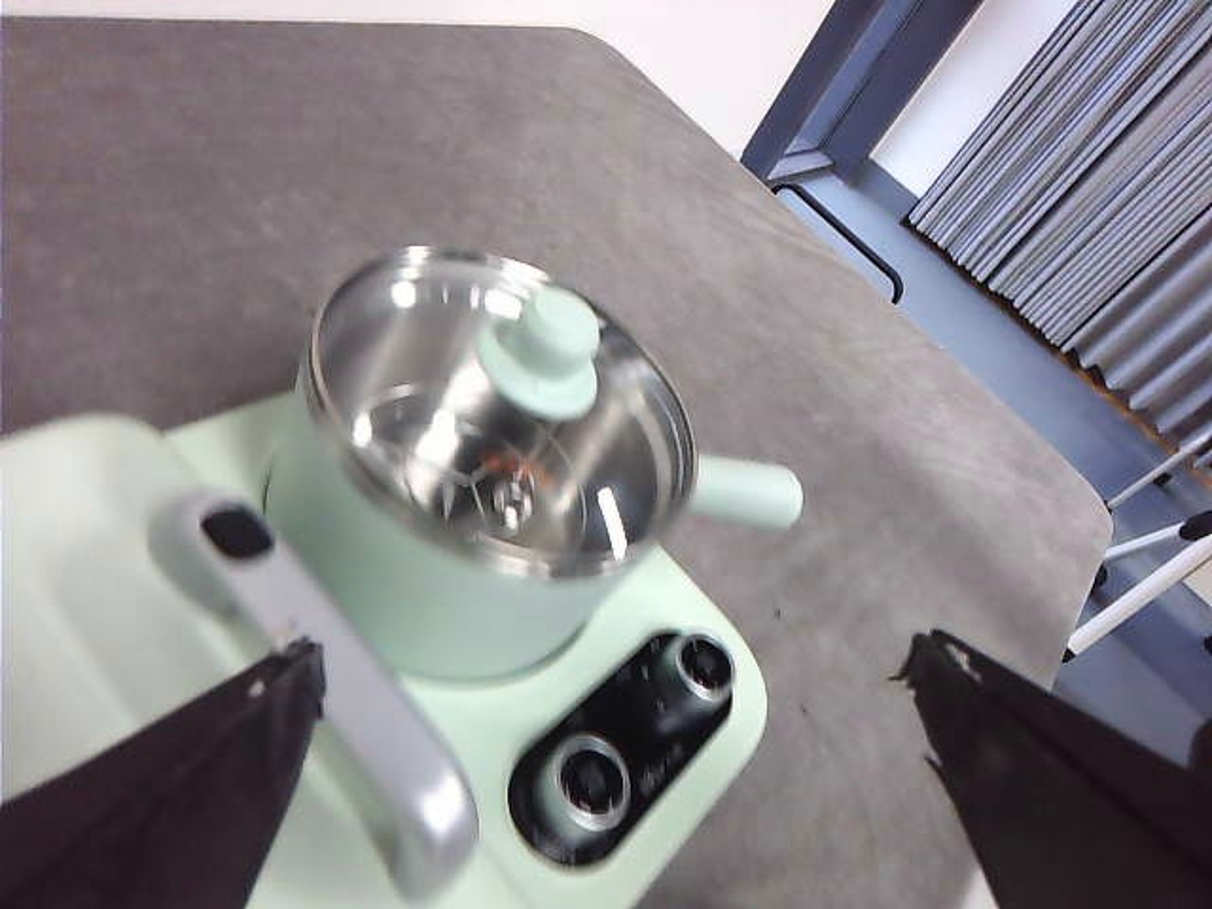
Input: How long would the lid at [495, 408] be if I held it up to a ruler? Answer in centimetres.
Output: about 15.3 cm
